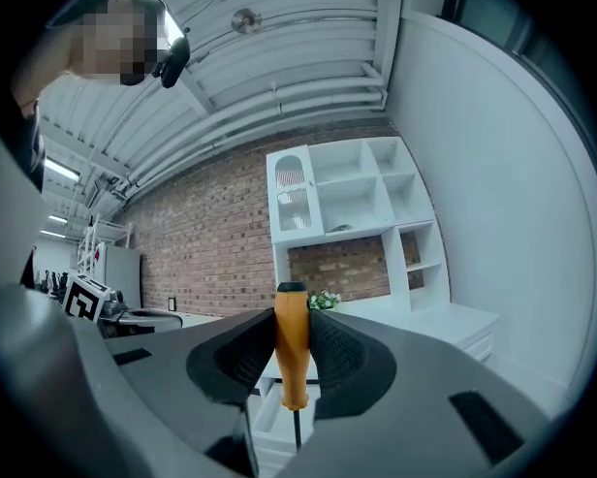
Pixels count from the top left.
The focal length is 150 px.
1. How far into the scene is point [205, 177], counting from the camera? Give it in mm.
1444mm.
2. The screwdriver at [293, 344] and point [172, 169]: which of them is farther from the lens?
Point [172, 169].
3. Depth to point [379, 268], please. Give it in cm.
98.5cm.
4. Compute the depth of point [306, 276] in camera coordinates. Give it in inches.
41.8in.
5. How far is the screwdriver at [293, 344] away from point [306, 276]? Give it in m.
0.991m.
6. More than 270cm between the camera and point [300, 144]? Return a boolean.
False
